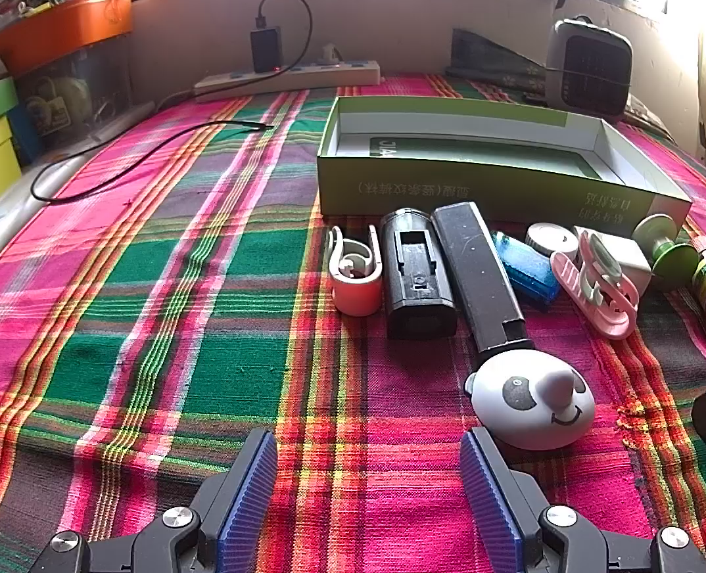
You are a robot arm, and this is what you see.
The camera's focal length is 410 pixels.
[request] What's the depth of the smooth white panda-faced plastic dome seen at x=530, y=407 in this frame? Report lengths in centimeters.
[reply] Seen from the camera, the smooth white panda-faced plastic dome seen at x=530, y=407 lies at a depth of 10.8 cm.
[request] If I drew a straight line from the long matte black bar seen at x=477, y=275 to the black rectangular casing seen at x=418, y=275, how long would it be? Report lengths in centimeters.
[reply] Measured point to point, the long matte black bar seen at x=477, y=275 and the black rectangular casing seen at x=418, y=275 are 2.5 cm apart.
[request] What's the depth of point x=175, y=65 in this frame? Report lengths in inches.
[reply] Measured from the camera, point x=175, y=65 is 22.0 in away.
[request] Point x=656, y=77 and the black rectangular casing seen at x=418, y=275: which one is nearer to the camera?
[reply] Between point x=656, y=77 and the black rectangular casing seen at x=418, y=275, the one more in the foreground is the black rectangular casing seen at x=418, y=275.
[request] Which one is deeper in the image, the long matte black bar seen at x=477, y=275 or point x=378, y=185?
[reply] Between the long matte black bar seen at x=477, y=275 and point x=378, y=185, the one that lies farther from the camera is point x=378, y=185.
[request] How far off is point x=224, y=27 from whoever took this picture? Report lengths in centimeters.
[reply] In this image, the depth of point x=224, y=27 is roughly 53.0 cm.
